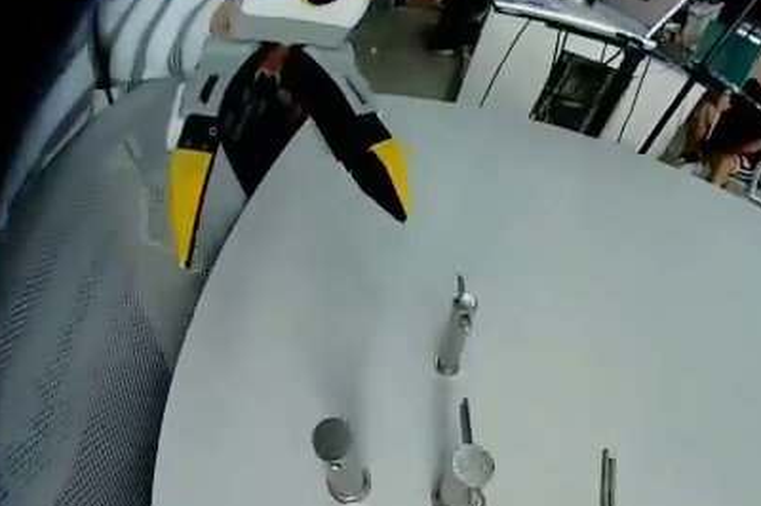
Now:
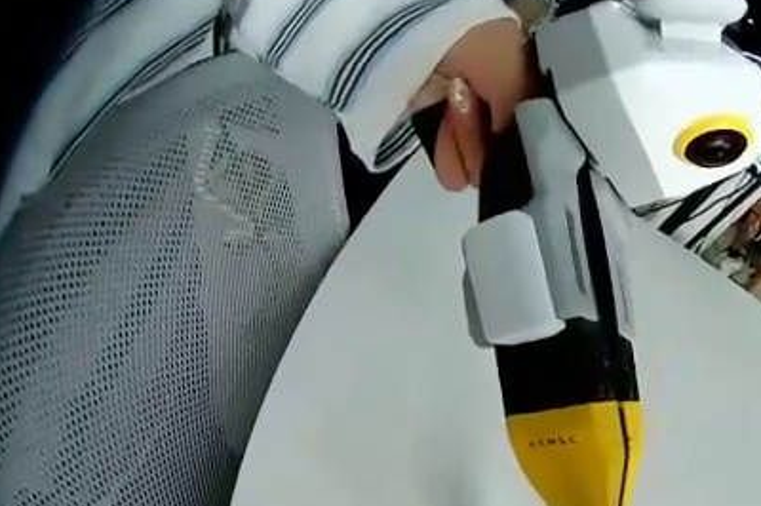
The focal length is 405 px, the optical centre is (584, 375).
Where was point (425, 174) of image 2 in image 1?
[309, 137]
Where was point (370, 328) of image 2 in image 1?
[259, 264]
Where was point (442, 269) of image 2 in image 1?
[322, 202]
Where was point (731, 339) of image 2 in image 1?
[653, 207]
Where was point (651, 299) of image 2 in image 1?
[548, 183]
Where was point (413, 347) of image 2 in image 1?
[295, 267]
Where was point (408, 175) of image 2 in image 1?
[293, 143]
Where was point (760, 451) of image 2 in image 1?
[699, 306]
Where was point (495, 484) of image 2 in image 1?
[370, 362]
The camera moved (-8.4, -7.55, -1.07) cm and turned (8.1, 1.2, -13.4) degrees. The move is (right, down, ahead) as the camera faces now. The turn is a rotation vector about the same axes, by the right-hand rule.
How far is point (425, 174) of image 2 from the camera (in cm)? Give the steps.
In image 1: (309, 137)
Lens distortion: too large to triangulate
Depth ~ 35.4 cm
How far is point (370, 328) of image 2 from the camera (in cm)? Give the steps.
In image 1: (259, 264)
Lens distortion: too large to triangulate
Depth ~ 24.2 cm
